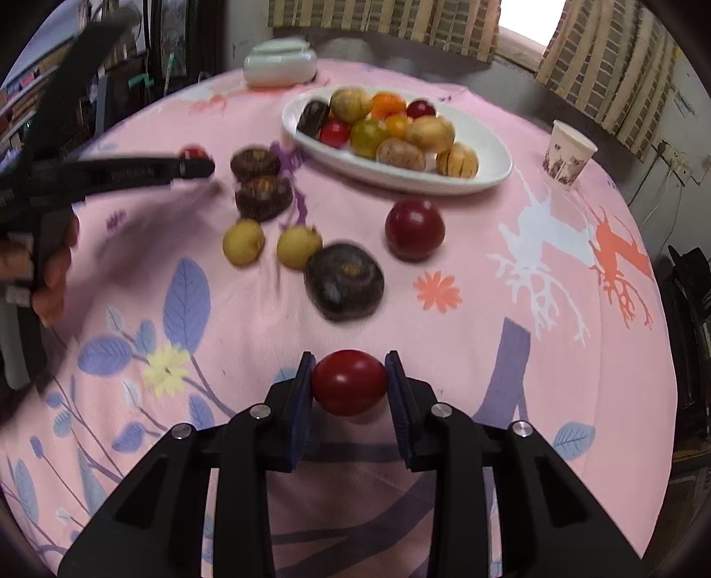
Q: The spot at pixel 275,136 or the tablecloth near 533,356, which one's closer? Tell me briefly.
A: The tablecloth near 533,356 is the nearer one.
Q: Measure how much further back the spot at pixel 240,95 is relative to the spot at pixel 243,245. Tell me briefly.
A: I'd say 18.9cm.
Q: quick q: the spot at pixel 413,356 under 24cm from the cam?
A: yes
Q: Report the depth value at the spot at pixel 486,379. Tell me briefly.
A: The depth is 13.9cm.
